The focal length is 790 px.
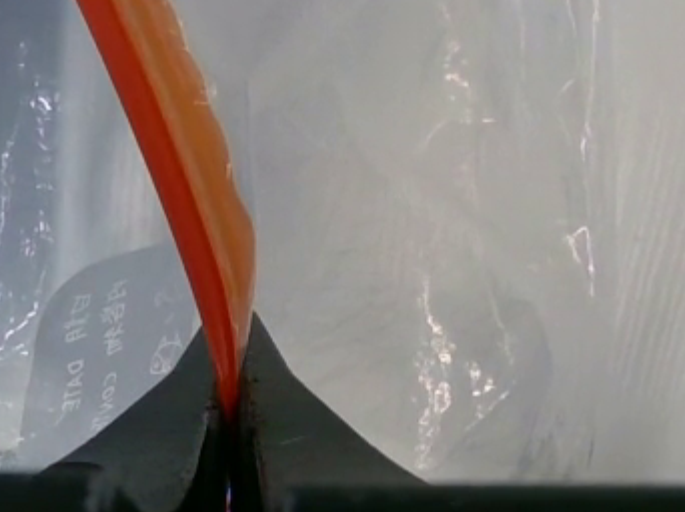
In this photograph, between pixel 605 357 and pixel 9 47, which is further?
pixel 605 357

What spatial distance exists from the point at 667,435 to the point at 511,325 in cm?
9.4

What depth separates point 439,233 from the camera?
1.117 ft

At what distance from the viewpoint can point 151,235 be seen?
316 millimetres

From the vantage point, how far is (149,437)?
91 mm

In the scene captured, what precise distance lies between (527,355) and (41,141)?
0.227 m

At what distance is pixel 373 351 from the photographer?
1.143 feet

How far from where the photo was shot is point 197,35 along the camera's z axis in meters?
0.303

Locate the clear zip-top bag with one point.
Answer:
(385, 179)

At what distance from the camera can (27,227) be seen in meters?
0.315

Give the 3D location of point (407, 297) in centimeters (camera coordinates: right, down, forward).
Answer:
(2.7, 1.5, 34.5)

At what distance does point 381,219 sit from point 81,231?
125mm

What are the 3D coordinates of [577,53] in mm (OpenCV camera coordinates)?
(93, -83, 332)

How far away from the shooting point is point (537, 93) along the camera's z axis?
33.3cm

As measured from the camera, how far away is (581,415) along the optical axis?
37.0 cm

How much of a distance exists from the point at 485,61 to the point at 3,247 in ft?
0.700
